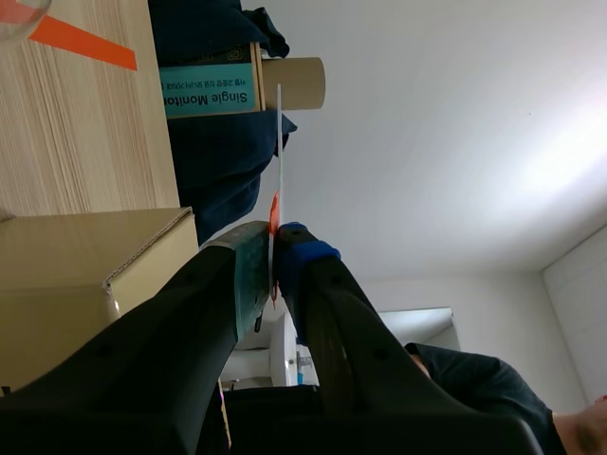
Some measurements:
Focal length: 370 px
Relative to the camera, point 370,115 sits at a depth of 1.2 m.
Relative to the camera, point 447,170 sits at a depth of 1.4 m.
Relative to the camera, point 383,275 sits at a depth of 2.4 m.
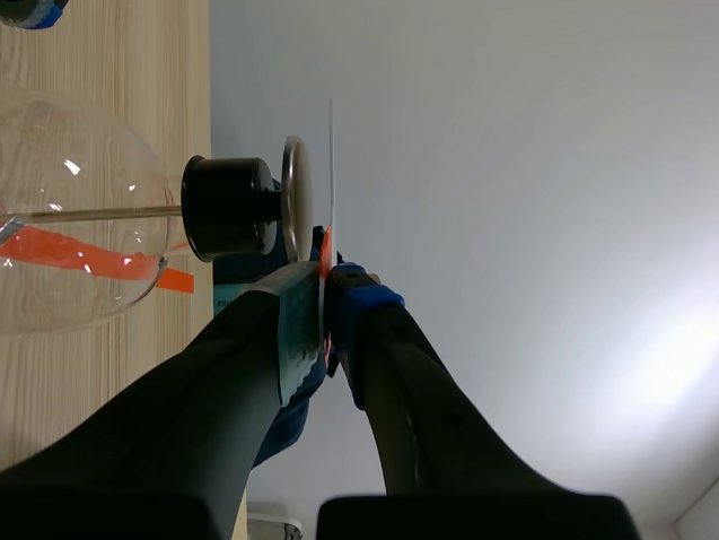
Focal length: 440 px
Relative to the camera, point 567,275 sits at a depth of 1.2 m.
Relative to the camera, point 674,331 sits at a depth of 1.3 m.
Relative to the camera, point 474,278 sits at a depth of 1.2 m.
